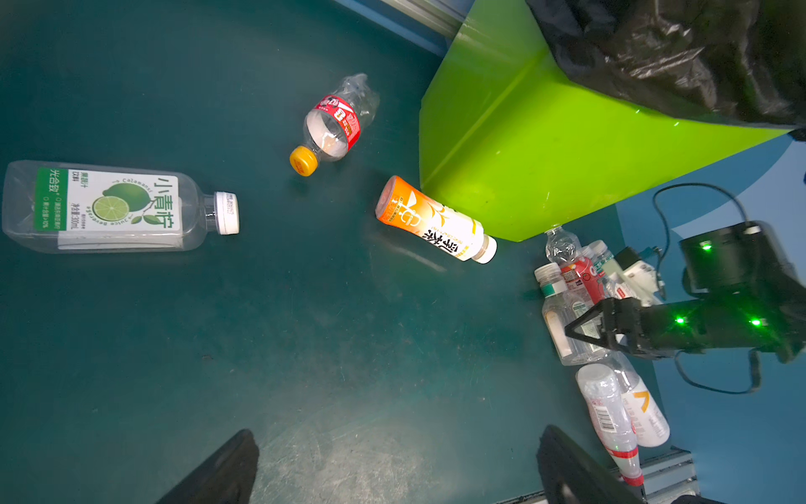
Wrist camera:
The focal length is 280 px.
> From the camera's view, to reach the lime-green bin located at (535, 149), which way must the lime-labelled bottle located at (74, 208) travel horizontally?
Right.
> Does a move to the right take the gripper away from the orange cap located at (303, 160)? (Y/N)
Y.
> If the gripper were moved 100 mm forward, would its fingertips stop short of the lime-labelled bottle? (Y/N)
Y.
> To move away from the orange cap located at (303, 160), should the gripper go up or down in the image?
Down.
